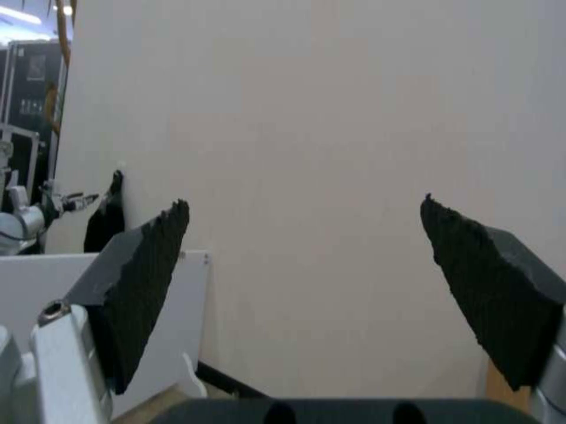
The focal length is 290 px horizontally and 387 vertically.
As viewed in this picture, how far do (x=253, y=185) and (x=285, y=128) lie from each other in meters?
0.193

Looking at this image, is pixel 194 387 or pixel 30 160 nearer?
pixel 194 387

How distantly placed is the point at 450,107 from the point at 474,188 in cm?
18.3

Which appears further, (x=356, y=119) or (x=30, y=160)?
(x=30, y=160)

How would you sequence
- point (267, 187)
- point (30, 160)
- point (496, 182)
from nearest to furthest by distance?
point (496, 182) < point (267, 187) < point (30, 160)

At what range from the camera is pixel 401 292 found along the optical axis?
0.839 m

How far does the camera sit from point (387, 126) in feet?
2.861

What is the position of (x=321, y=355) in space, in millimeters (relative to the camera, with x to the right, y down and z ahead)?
(127, 354, 935)

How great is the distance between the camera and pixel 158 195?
1.249 meters

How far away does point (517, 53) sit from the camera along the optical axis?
74.0 centimetres

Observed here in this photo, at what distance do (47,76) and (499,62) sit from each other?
2.710m

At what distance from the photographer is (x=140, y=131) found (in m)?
1.314

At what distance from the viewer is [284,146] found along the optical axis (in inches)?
39.93

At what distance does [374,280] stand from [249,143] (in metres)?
0.571

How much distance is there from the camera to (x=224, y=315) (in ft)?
3.583

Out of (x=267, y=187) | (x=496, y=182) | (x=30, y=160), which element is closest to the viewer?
(x=496, y=182)

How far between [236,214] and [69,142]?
1120 millimetres

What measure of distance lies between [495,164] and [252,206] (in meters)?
0.747

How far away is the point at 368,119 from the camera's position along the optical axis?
2.942ft

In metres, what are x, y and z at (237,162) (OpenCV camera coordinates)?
(-0.173, -0.142, 1.091)

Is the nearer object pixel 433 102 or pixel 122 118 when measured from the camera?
pixel 433 102

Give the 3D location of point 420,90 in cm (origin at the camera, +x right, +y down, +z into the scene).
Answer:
(40.2, -26.6, 83.6)

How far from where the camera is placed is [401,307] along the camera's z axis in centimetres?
83.8
